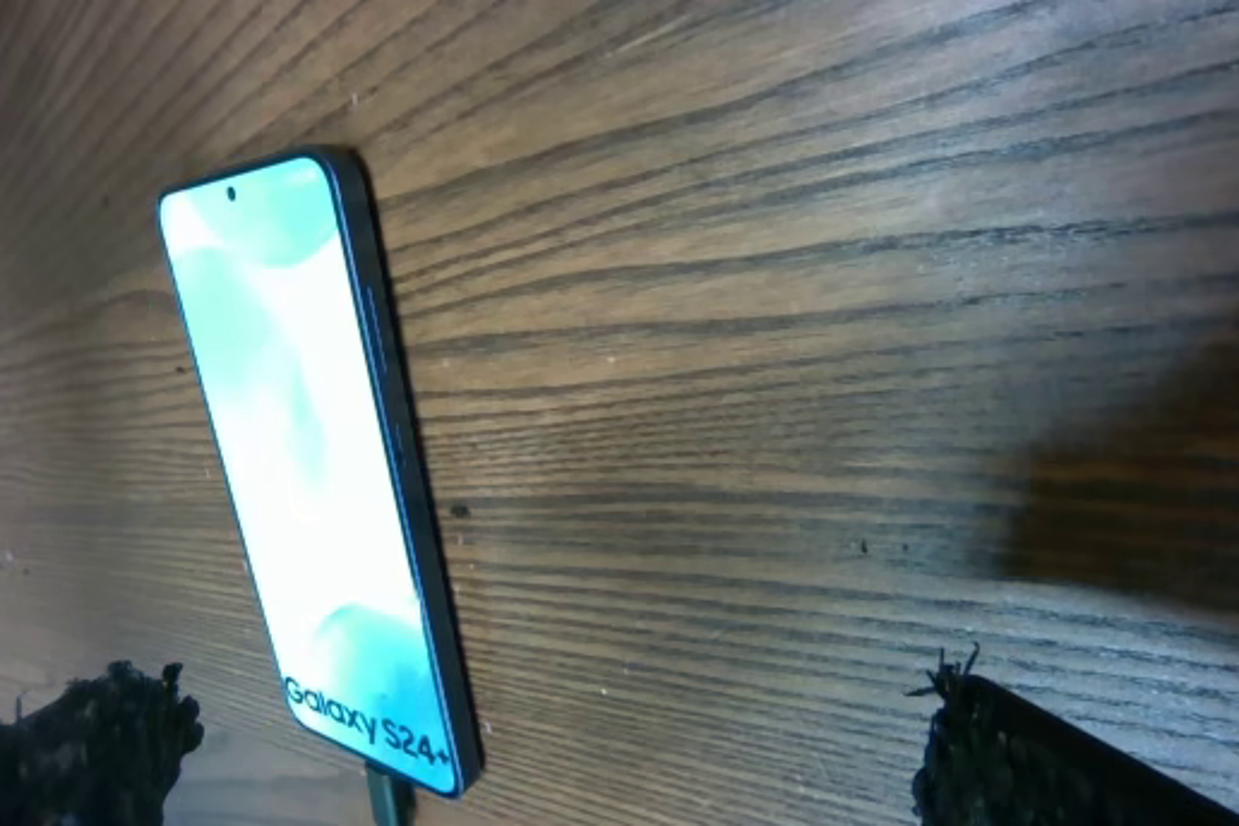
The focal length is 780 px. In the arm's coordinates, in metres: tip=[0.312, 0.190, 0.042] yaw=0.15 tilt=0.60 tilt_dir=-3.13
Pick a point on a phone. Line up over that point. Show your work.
Phone: at (267, 226)
Going straight down, the gripper lands at: (732, 543)
Error right in the image ≈ -0.110 m
Error up in the image ≈ 0.048 m
Image right, in the arm's axes = (cos(yaw), sin(yaw)) = (cos(0.15), sin(0.15)) = (0.989, 0.149)
Image up, in the arm's axes = (-sin(yaw), cos(yaw)) = (-0.149, 0.989)
Move = error right × image right + error up × image up = -0.110 × (0.989, 0.149) + 0.048 × (-0.149, 0.989) = (-0.116, 0.031) m
Target = tip + move = (0.312, 0.190) + (-0.116, 0.031) = (0.196, 0.221) m
Length of the move = √((-0.116)² + 0.031²) = 0.120 m
Already lined up (within 0.02 m)? 0.120 ≥ 0.02, so no
